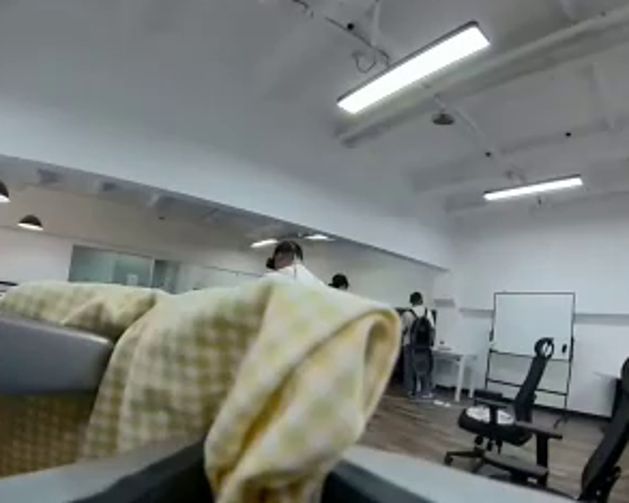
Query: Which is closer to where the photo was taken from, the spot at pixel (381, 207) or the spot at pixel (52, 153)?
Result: The spot at pixel (52, 153)
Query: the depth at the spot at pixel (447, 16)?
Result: 2.66 meters
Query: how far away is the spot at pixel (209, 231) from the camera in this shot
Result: 7.34 meters
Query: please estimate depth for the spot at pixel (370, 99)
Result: 2.67 meters
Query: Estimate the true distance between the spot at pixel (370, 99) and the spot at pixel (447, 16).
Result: 1.19 meters
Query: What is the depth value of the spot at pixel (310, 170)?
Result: 4.36 meters
